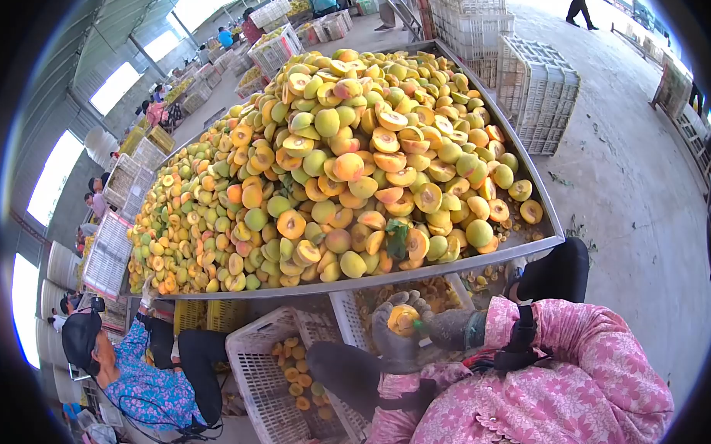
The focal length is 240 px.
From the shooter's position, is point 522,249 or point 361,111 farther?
point 361,111

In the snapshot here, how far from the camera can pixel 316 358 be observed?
448 mm

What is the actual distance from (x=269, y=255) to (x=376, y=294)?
400 mm

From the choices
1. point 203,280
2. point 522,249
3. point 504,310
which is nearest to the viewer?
point 504,310

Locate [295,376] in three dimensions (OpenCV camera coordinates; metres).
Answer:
(-0.263, 0.649, 0.823)

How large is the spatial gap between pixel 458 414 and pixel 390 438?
0.460 ft

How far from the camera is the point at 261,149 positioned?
0.60 metres

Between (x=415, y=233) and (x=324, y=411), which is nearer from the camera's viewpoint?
(x=415, y=233)

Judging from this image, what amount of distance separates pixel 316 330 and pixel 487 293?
0.66 m

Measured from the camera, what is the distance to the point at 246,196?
62.3 cm

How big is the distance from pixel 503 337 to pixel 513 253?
225 mm

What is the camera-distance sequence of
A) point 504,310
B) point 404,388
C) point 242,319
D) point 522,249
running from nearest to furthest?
point 504,310
point 404,388
point 522,249
point 242,319

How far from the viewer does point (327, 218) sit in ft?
1.88

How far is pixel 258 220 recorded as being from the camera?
63.7cm

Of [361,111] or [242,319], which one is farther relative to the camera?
[242,319]

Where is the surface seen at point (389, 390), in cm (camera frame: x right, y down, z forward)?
(5.4, 28.0, 31.9)

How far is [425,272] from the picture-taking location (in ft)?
1.52

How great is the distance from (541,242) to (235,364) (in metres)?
1.01

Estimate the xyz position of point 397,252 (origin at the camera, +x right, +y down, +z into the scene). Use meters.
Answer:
(0.091, 0.065, 0.506)

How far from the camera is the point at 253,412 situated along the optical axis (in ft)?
1.85

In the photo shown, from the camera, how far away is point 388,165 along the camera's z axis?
46.5 centimetres

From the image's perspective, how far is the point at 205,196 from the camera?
2.455ft

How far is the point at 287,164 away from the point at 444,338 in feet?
1.56
